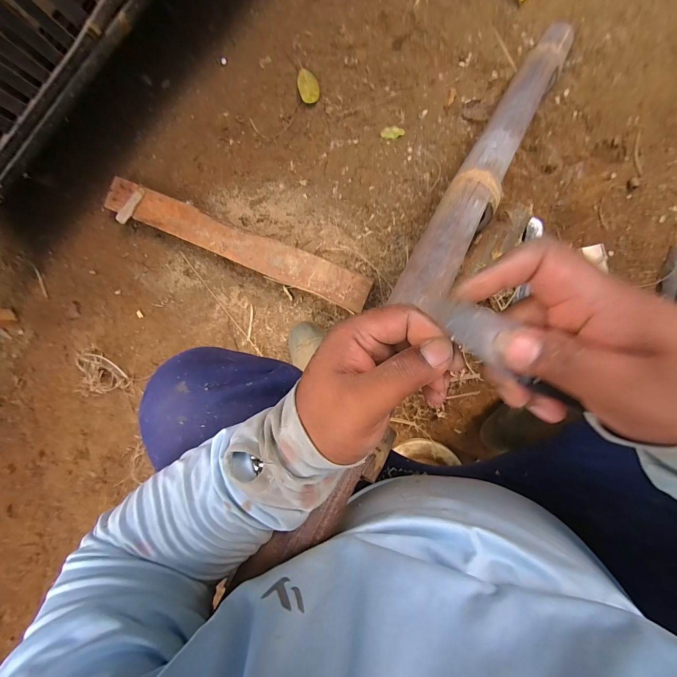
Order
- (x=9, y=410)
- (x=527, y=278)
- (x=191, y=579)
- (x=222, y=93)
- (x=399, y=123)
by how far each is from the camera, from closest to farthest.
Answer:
(x=527, y=278) < (x=191, y=579) < (x=399, y=123) < (x=222, y=93) < (x=9, y=410)

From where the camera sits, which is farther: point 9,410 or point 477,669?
point 9,410

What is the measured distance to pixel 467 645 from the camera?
0.169 meters

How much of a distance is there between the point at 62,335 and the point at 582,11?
59.27 inches

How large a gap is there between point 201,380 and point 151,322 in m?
0.627

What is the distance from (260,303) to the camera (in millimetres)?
773

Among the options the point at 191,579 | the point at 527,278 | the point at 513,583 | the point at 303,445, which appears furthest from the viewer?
the point at 191,579

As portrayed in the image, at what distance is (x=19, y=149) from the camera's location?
618mm

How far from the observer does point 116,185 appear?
2.620ft

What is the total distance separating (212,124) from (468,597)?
1019mm

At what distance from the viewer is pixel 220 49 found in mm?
797

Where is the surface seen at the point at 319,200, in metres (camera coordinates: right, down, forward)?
(-0.047, -0.334, 0.741)

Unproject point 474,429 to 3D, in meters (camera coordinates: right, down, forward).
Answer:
(0.308, 0.206, 0.694)

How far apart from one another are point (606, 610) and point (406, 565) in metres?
0.118

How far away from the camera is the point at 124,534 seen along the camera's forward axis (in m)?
0.230

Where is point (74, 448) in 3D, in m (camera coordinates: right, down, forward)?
(-0.714, 0.298, 0.827)

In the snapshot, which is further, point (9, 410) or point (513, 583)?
point (9, 410)

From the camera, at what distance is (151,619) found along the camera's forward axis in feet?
0.601

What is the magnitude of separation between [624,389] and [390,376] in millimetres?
104

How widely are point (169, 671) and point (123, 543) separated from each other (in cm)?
11.6

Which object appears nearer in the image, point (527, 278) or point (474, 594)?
point (527, 278)

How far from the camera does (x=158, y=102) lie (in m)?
0.805

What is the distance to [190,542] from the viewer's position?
0.222 meters
